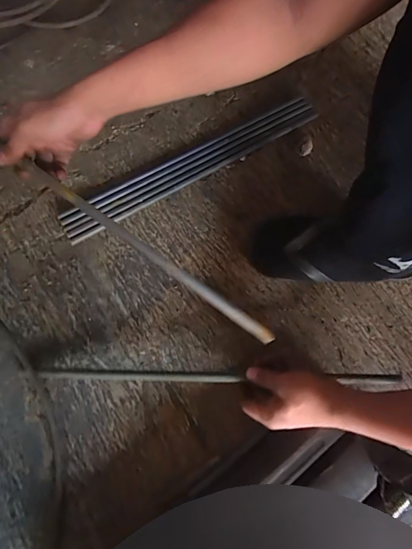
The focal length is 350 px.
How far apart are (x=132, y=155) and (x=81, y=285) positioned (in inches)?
9.48

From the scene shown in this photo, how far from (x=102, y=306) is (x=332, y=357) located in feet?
1.15

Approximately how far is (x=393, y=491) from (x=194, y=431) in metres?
0.24

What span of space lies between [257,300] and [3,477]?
0.41 m

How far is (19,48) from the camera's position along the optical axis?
25.01 inches

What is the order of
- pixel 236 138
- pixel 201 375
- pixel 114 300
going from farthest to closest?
pixel 236 138, pixel 114 300, pixel 201 375

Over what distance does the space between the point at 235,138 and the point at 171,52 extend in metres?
0.32

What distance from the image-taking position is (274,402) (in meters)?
0.43

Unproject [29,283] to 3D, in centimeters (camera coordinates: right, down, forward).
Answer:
(-27.1, 0.7, 53.7)

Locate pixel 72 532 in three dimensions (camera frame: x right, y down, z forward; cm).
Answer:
(-16.2, 30.2, 47.4)

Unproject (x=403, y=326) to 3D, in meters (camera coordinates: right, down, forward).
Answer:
(0.305, 0.072, 0.556)

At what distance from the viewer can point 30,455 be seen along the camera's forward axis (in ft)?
1.63

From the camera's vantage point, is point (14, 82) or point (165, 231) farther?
point (14, 82)

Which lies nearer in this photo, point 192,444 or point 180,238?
point 192,444

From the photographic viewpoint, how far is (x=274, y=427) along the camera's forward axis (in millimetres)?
431

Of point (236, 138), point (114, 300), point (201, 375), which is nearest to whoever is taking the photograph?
point (201, 375)

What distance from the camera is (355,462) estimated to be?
17.82 inches

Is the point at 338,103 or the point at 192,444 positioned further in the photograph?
the point at 338,103

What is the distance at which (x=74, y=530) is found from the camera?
474 mm

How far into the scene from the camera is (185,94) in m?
0.34

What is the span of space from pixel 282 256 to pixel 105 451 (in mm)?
357

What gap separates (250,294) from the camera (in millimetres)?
551

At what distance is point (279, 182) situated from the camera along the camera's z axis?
59.3cm
